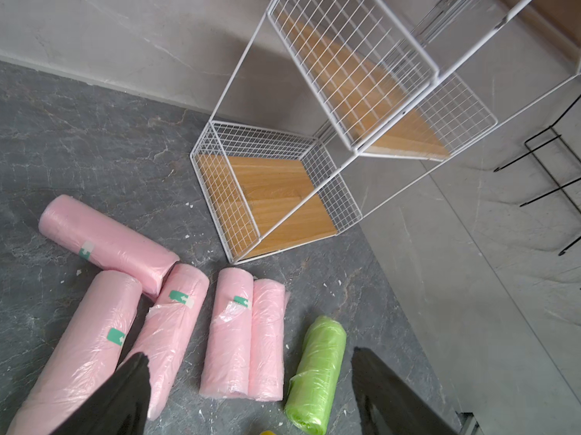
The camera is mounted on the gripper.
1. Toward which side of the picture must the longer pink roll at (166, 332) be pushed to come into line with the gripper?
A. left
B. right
B
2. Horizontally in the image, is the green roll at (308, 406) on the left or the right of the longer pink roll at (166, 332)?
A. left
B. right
B
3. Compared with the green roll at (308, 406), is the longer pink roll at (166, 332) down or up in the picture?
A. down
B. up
B
